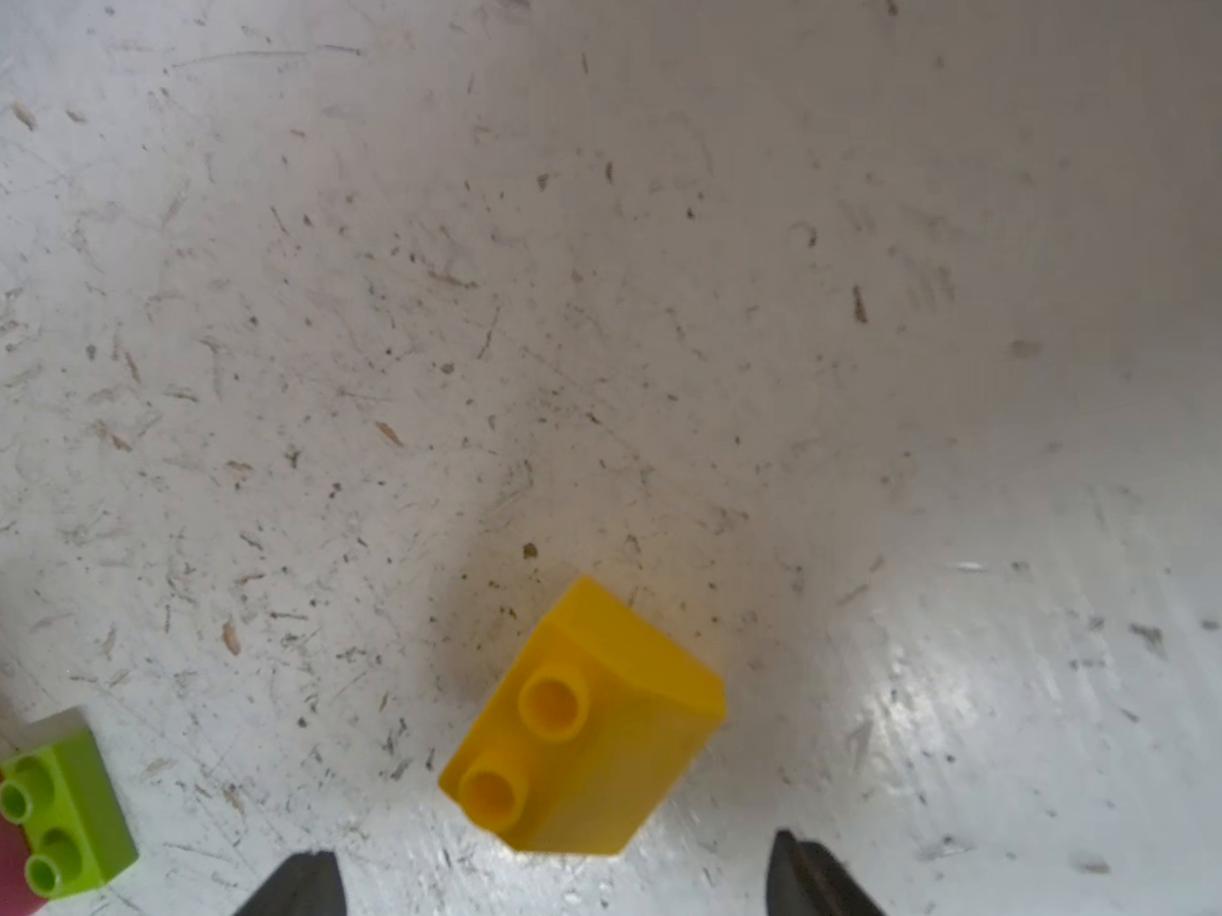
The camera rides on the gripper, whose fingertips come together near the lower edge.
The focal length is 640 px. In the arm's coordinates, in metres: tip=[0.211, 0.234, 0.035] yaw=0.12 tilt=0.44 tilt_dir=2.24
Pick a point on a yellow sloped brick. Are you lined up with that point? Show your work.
Yellow sloped brick: at (589, 730)
Spot straight below the gripper: (557, 866)
Offset right in the image ≈ 0.006 m
Offset up in the image ≈ 0.023 m
Image right, in the arm's axes = (cos(yaw), sin(yaw)) = (cos(0.12), sin(0.12)) = (0.993, 0.120)
Image up, in the arm's axes = (-sin(yaw), cos(yaw)) = (-0.120, 0.993)
Move = offset right * image right + offset up * image up = 0.006 * (0.993, 0.120) + 0.023 * (-0.120, 0.993) = (0.003, 0.024) m
New position = tip + move = (0.211, 0.234) + (0.003, 0.024) = (0.214, 0.258) m
Length of the move = sqrt(0.003^2 + 0.024^2) = 0.024 m
Lined up (within 0.02 m)? 0.024 >= 0.02, so no
